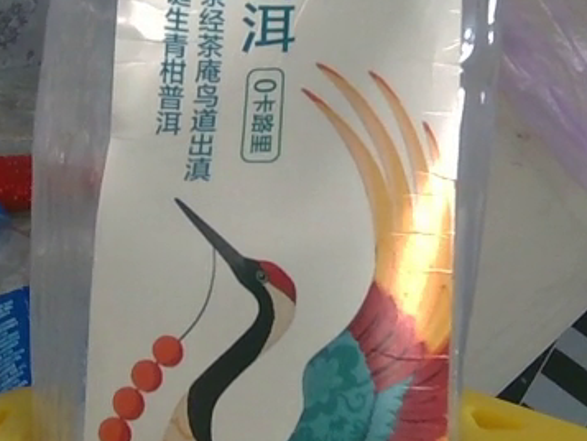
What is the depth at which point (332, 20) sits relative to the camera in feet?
0.219

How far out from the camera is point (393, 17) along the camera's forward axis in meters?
0.068

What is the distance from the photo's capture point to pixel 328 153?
6.6cm

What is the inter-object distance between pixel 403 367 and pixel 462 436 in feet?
0.062

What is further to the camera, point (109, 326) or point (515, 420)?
point (515, 420)

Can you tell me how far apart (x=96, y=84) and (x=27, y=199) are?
0.421m

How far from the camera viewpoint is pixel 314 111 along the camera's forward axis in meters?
0.066

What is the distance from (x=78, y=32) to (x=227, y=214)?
0.080 ft

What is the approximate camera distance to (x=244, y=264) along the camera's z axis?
64mm

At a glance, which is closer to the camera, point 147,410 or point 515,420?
point 147,410

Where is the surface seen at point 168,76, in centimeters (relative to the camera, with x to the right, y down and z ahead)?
(-1.2, -1.4, 6.2)

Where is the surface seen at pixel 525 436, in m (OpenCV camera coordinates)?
(0.026, 0.024, 0.077)

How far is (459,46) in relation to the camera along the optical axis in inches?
2.72

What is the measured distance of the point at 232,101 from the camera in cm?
6.4

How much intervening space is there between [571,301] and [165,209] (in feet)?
1.160

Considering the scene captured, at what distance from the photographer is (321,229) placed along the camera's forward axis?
66mm

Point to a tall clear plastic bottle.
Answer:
[268,117]
